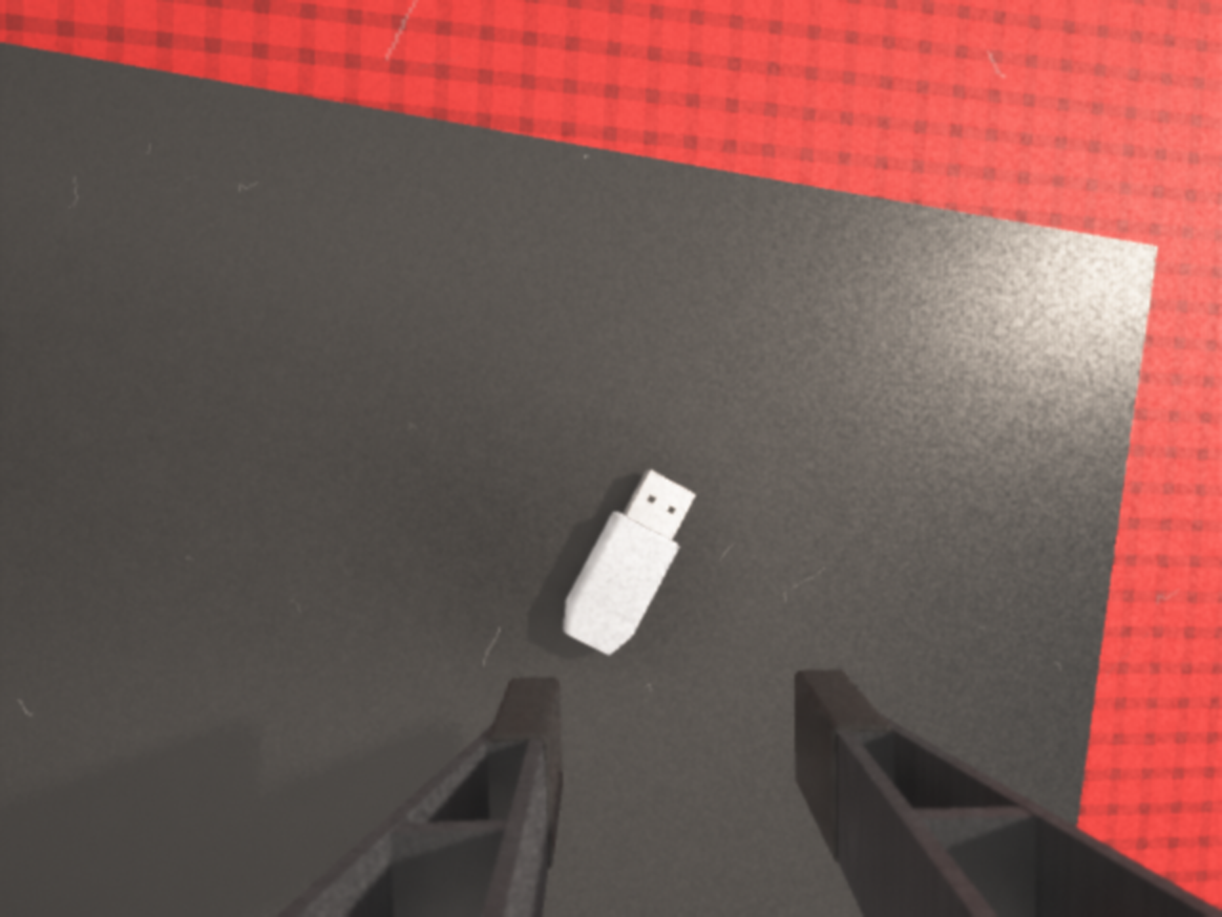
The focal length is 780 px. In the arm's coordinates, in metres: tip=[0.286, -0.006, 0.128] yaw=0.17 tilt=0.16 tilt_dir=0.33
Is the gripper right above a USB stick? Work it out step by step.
USB stick: pixel (627, 564)
Spot straight below the gripper: (630, 651)
Offset right in the image ≈ -0.002 m
Offset up in the image ≈ 0.023 m
Image right, in the arm's axes = (cos(yaw), sin(yaw)) = (cos(0.17), sin(0.17)) = (0.986, 0.169)
Image up, in the arm's axes = (-sin(yaw), cos(yaw)) = (-0.169, 0.986)
Move = offset right × image right + offset up × image up = -0.002 × (0.986, 0.169) + 0.023 × (-0.169, 0.986) = (-0.006, 0.022) m
Target = tip + move = (0.286, -0.006) + (-0.006, 0.022) = (0.280, 0.016) m
Distance to move = √((-0.006)² + 0.022²) = 0.023 m
Lined up (within 0.02 m)? 0.023 ≥ 0.02, so no
